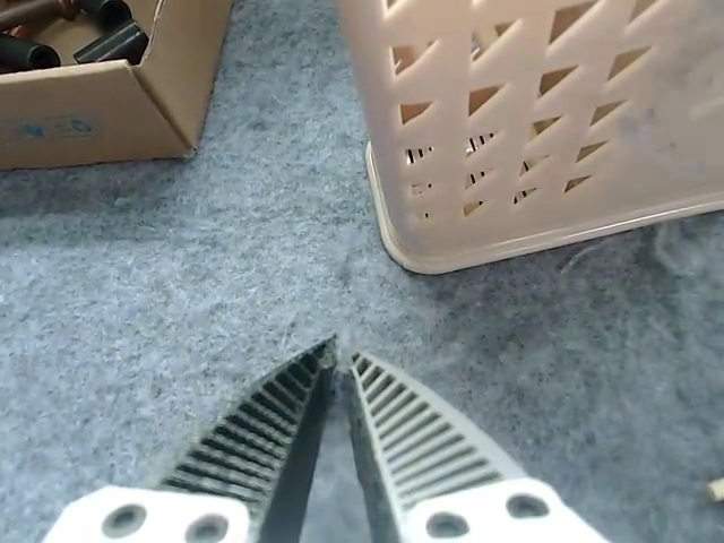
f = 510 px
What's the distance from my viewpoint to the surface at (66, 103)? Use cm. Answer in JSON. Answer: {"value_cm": 20.1}
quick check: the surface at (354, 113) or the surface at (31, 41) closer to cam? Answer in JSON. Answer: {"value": "surface at (354, 113)"}
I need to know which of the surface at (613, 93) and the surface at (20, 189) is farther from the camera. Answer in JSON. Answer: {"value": "surface at (20, 189)"}
